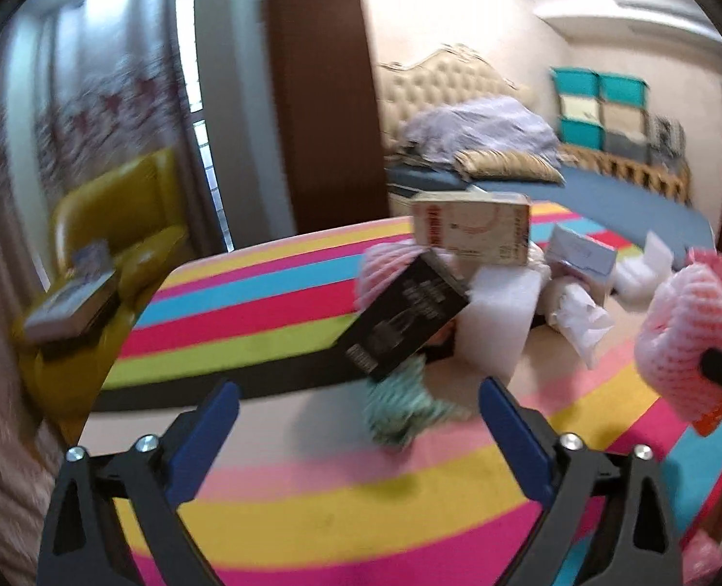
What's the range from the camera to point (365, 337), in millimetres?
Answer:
200 mm.
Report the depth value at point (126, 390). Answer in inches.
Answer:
About 9.3 in from the camera.
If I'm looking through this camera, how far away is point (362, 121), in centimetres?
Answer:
Maybe 68.7 cm.
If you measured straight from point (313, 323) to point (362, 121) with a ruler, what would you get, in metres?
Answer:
Best guess: 0.618 m.
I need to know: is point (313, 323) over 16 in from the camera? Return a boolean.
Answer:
False
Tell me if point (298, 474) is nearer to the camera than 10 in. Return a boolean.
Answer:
True
